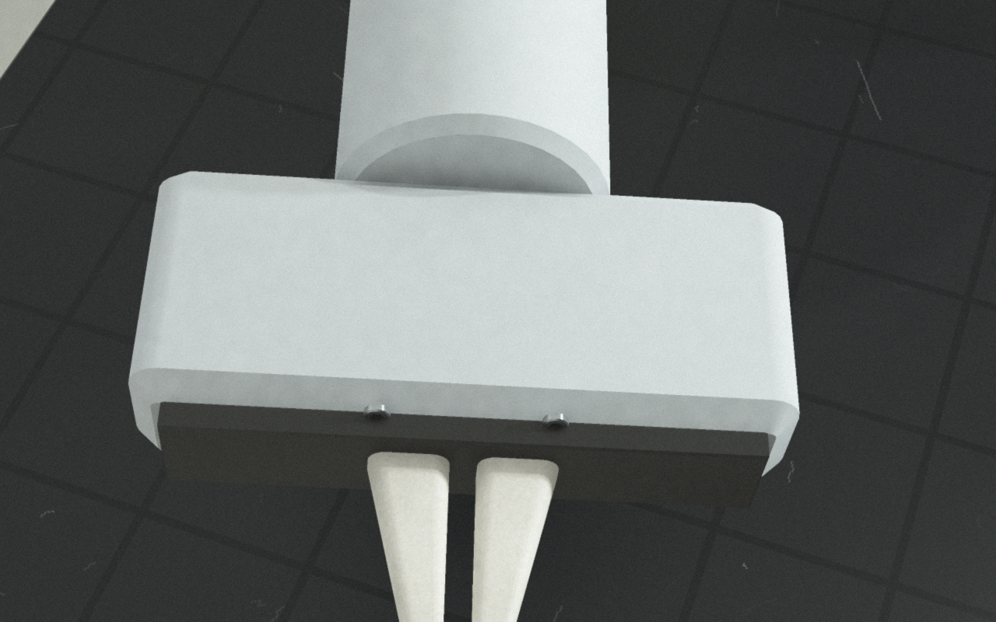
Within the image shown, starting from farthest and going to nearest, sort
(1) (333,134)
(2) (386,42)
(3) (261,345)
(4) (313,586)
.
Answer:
(1) (333,134) > (4) (313,586) > (2) (386,42) > (3) (261,345)

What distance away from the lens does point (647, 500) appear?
35.2 centimetres

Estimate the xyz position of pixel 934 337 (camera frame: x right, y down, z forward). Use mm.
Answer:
(147, 9, 598)

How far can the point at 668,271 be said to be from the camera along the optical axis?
35.5 cm

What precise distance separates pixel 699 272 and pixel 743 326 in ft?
0.05

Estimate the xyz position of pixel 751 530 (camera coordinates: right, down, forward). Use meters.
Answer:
(0.079, 0.069, 0.557)

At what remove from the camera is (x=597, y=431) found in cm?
33.8

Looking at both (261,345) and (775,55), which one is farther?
(775,55)

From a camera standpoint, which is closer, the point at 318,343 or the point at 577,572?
the point at 318,343

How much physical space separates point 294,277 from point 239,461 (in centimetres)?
3.8

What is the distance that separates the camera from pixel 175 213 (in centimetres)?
35.5

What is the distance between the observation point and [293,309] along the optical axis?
0.34 meters

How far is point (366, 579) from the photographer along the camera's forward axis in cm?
54.7

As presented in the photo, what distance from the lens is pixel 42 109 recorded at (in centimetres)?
65.5

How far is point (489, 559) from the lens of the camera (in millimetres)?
328

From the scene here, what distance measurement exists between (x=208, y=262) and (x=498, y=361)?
0.06 m

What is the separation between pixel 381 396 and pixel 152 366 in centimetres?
4.4

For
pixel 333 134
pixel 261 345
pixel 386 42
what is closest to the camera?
pixel 261 345

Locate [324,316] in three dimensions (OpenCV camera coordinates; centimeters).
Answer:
(-3.4, 0.1, 34.4)

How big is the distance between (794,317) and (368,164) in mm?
272

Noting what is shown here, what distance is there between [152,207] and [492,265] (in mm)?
303

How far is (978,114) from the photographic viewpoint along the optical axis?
0.65 metres

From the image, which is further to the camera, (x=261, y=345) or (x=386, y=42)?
(x=386, y=42)
